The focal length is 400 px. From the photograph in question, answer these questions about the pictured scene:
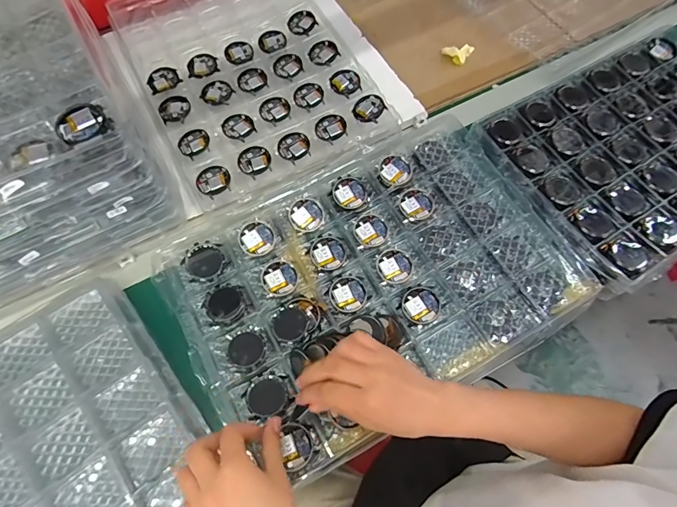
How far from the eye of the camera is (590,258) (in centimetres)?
50.4

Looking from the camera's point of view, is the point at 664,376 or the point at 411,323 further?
the point at 664,376

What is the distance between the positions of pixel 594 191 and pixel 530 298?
201 millimetres

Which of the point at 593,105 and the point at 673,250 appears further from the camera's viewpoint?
the point at 593,105

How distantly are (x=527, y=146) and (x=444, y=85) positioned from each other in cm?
22.4

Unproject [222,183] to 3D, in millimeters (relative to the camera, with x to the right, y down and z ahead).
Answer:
(-151, -90, 519)

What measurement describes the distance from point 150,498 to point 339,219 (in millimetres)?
367

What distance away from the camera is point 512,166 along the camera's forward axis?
562 millimetres

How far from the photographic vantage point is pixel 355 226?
1.683 feet

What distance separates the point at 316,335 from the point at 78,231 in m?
0.281

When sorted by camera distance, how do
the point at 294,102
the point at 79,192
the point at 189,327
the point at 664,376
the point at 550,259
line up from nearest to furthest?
the point at 79,192 < the point at 189,327 < the point at 550,259 < the point at 294,102 < the point at 664,376

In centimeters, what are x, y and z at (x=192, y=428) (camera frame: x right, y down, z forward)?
(-15.4, 18.5, 42.4)

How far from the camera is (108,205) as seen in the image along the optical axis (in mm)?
427

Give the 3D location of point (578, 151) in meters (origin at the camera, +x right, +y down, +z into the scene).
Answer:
(0.350, -0.149, 0.584)

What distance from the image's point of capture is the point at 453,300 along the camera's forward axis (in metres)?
0.481

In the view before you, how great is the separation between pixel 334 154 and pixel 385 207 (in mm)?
101

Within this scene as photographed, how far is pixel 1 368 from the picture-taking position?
44.6cm

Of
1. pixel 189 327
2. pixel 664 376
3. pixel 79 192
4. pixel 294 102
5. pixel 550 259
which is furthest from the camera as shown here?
pixel 664 376

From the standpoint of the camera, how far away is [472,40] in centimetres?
70.3

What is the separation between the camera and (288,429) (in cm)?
41.7

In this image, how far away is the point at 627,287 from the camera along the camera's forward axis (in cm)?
49.6

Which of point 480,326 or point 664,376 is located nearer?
point 480,326

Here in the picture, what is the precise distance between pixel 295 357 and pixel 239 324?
76 millimetres
